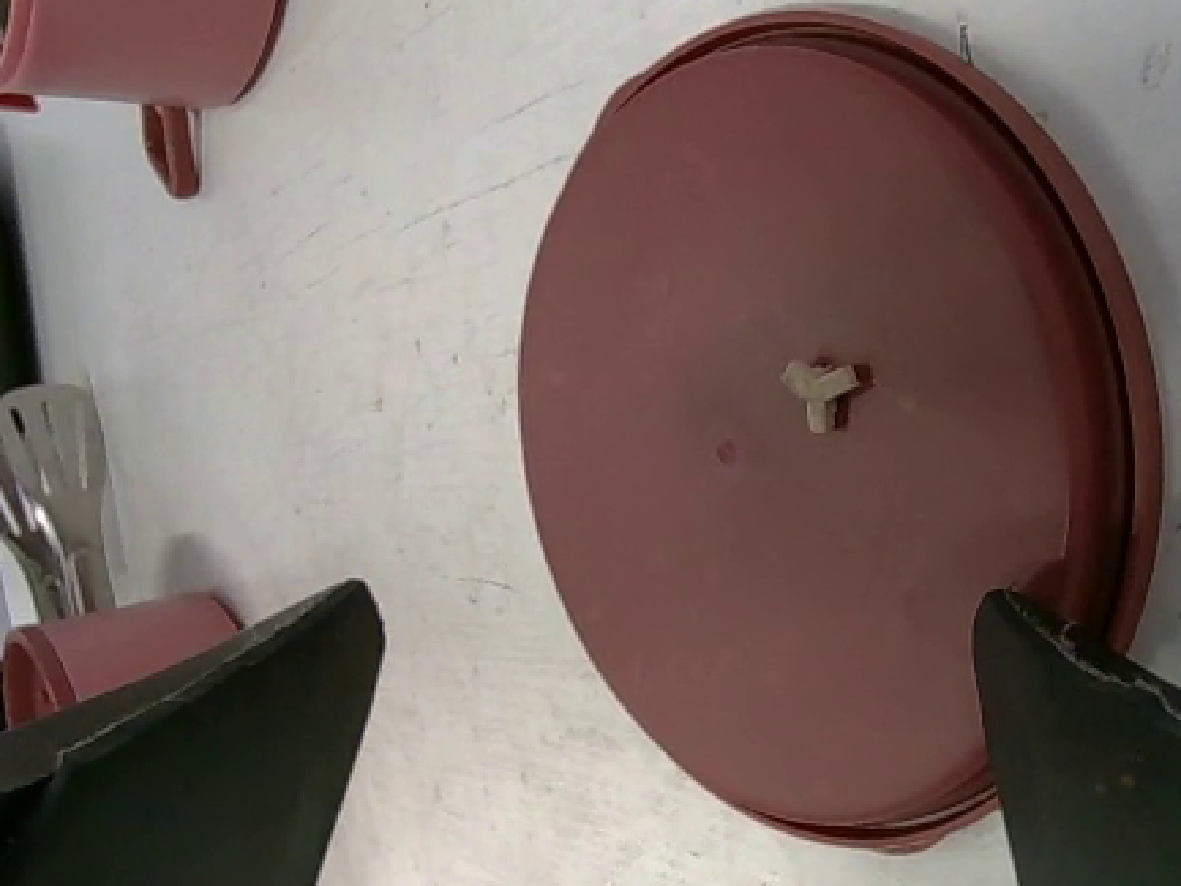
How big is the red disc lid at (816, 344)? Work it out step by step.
Actual size: about 12.8 cm
Endpoints: (786, 36), (865, 828)
Size in the image = sqrt((865 - 786)^2 + (828 - 36)^2) = 796 px
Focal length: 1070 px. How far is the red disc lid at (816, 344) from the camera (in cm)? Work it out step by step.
Depth = focal length * actual size / size in the image = 1070 * 12.8 / 796 = 17.2 cm
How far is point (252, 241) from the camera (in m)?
0.36
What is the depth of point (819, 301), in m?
0.17
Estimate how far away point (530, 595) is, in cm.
26.4
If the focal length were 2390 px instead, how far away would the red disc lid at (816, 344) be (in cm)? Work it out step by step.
Depth = focal length * actual size / size in the image = 2390 * 12.8 / 796 = 38.4 cm
